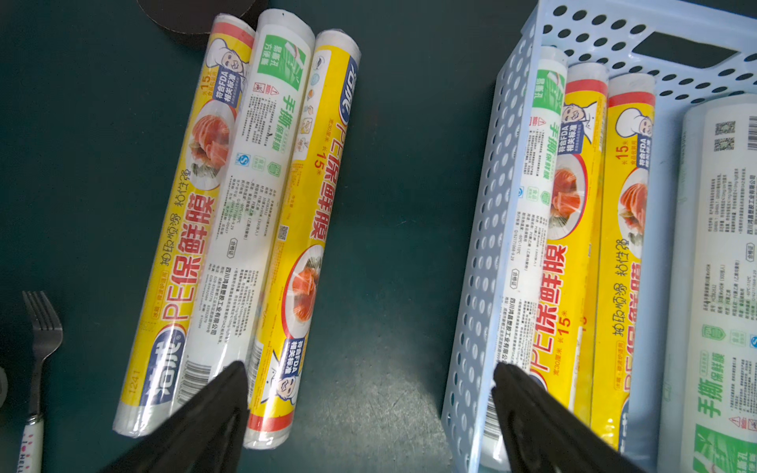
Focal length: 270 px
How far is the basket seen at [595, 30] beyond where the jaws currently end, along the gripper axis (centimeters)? 16.7 cm
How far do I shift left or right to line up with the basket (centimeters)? 15.8 cm to the right
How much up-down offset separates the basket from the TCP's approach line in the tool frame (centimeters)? 12.2 cm up
